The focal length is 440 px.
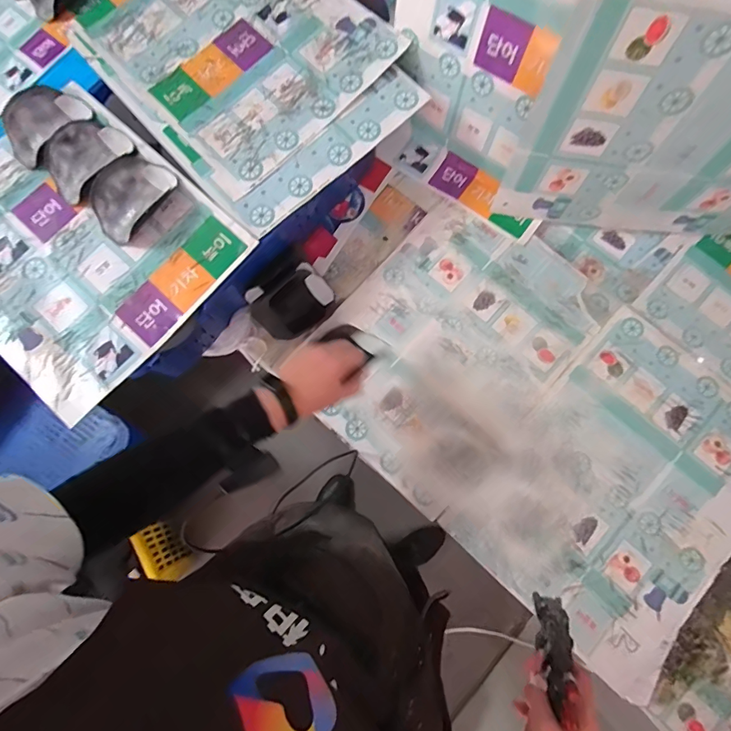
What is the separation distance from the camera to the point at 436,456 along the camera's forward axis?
0.787 metres

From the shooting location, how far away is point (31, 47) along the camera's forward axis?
0.952m

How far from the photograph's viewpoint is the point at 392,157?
90.3cm

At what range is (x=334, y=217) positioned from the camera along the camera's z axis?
0.879 metres

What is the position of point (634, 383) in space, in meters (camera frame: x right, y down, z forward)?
(0.487, 0.033, 0.800)

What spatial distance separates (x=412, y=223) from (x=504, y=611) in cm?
126.8

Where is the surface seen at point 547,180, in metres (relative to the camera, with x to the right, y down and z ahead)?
(0.312, -0.318, 0.759)

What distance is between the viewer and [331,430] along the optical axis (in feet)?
2.689

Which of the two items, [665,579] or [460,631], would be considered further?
[460,631]

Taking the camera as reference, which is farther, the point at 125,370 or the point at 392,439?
the point at 392,439

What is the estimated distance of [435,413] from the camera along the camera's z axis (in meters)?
0.799

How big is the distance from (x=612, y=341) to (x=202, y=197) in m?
0.760

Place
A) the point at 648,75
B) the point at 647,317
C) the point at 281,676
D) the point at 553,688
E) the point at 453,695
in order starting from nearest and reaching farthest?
the point at 281,676 → the point at 553,688 → the point at 648,75 → the point at 647,317 → the point at 453,695

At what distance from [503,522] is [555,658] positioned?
29.1cm

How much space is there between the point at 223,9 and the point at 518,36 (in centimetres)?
52.1

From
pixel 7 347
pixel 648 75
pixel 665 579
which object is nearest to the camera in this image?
pixel 648 75

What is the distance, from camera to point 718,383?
0.799 m

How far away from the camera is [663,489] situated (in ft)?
2.511

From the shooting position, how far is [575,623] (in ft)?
2.406

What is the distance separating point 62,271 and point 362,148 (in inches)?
20.44

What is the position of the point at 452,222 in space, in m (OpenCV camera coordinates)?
(0.170, -0.281, 0.868)

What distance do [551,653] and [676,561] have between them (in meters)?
0.419

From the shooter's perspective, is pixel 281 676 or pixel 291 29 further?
pixel 291 29
